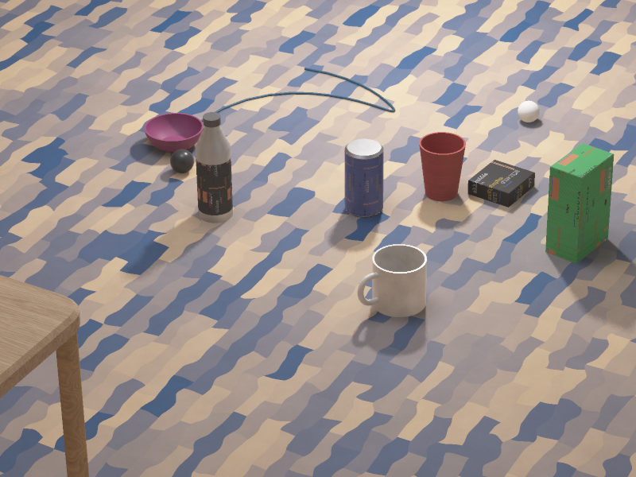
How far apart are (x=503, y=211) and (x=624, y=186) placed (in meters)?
0.232

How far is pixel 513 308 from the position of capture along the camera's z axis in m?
3.448

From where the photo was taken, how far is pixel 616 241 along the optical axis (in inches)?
142.39

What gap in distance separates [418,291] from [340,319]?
0.432 ft

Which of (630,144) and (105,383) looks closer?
(105,383)

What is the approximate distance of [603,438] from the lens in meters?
3.154

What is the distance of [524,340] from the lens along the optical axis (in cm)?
337.0

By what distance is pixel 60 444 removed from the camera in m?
3.156

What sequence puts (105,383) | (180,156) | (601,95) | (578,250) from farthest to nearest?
1. (601,95)
2. (180,156)
3. (578,250)
4. (105,383)

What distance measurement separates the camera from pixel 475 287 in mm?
3501

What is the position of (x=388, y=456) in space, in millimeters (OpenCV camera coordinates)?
(102, 316, 3122)

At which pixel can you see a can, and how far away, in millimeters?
(364, 177), 3644 millimeters

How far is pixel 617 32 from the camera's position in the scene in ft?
14.046

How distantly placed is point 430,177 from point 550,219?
258mm

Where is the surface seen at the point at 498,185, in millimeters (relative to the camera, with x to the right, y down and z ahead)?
(312, -91, 3722)

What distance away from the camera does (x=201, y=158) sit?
3621 mm

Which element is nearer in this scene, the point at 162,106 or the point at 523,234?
the point at 523,234

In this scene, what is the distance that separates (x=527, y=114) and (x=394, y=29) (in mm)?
465

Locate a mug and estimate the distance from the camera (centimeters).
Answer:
[397,281], 339.3 centimeters
